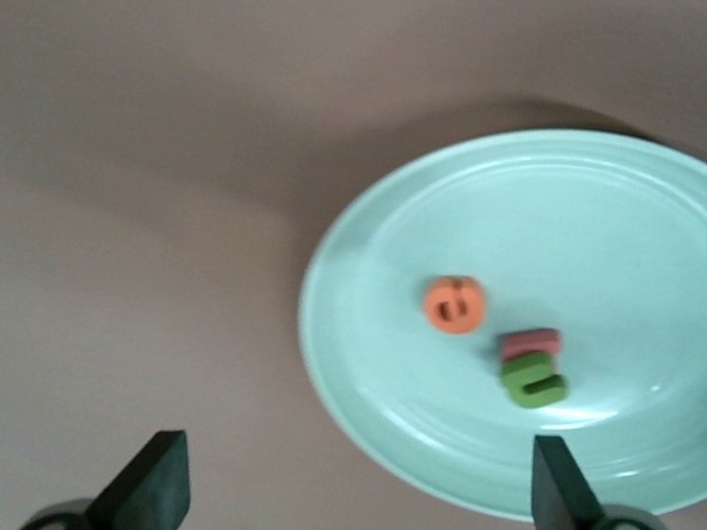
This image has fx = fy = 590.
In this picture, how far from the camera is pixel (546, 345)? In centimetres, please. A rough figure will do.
24
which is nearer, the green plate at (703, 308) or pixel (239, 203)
green plate at (703, 308)
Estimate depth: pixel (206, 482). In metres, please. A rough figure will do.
0.37
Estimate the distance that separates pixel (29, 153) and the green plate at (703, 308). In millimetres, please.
292
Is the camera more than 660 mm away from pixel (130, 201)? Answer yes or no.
no
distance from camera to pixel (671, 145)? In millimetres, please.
193
